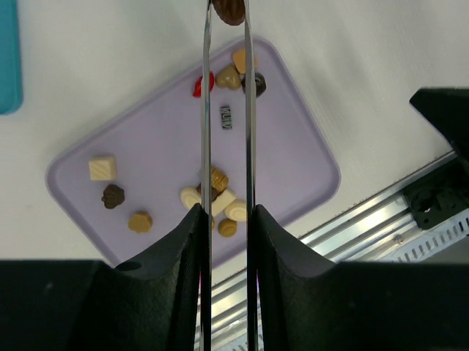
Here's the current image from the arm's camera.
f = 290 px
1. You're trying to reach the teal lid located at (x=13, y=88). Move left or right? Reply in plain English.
Aligning the TCP with the teal lid located at (x=13, y=88) requires a shift to the left.
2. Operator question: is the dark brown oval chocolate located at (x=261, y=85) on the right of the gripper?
Yes
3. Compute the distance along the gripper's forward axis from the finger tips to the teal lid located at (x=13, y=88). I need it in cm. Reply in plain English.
Along where the gripper points, the separation between its tips and the teal lid located at (x=13, y=88) is 19.2 centimetres.
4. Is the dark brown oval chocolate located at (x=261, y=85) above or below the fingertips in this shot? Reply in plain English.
In the shot, the dark brown oval chocolate located at (x=261, y=85) is above the fingertips.
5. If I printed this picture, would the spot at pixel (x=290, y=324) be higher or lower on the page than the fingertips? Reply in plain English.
In the picture, the spot at pixel (x=290, y=324) appears lower than the fingertips.
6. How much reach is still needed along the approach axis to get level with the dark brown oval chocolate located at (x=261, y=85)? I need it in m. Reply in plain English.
Looking down the gripper's axis, the fingertips are behind the dark brown oval chocolate located at (x=261, y=85) by 0.201 metres.
